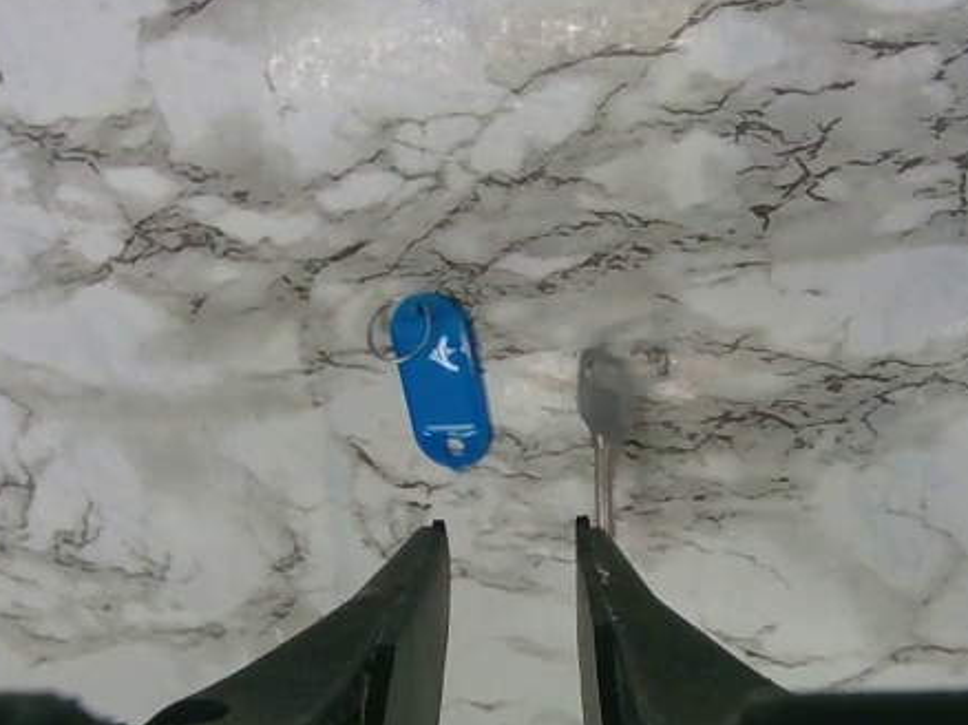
How far in the gripper's pointing direction does the silver key at 602,381 lie beyond the fingertips? I need it in m.
=> 0.072
L/R offset to the bright blue oblong tag at 432,332 from the tips? I need it in m.
=> 0.023 to the left
Give the along-axis distance from the fingertip plane to the bright blue oblong tag at 432,332. I need it in m.
=> 0.085
Say whether the silver key at 602,381 is left of the gripper. Yes or no?
=> no
